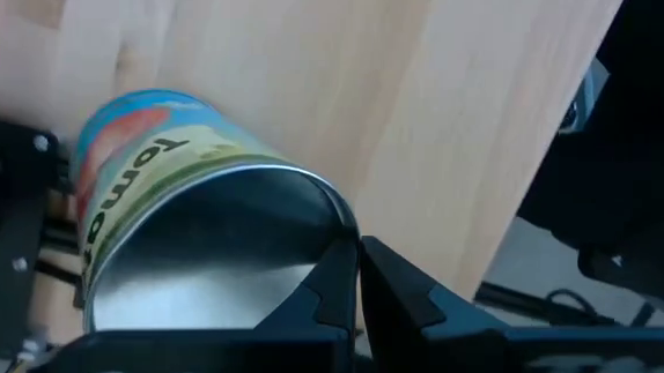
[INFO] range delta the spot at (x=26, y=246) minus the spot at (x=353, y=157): 10.9 centimeters
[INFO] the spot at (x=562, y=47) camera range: 19.0 centimeters
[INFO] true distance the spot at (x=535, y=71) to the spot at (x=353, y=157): 10.2 centimeters
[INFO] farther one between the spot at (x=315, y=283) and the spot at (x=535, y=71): the spot at (x=535, y=71)
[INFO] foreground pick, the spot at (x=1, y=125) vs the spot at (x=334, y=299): the spot at (x=334, y=299)
